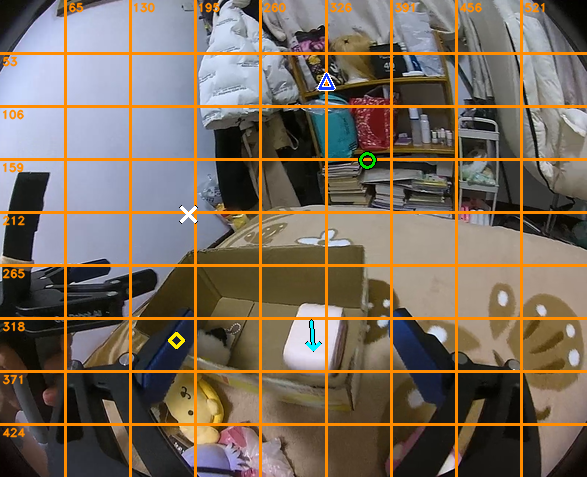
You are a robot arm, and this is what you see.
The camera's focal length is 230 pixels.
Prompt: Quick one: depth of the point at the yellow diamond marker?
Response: 3.1 inches.

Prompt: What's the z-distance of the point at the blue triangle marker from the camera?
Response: Approximately 34.4 inches.

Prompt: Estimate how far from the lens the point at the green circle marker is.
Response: I'd estimate 41.0 inches.

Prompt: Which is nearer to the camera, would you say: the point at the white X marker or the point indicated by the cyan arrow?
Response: The point indicated by the cyan arrow is closer to the camera.

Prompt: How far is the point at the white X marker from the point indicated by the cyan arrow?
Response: Approximately 47.6 inches.

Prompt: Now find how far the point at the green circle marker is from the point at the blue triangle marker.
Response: Roughly 17.4 inches in a straight line.

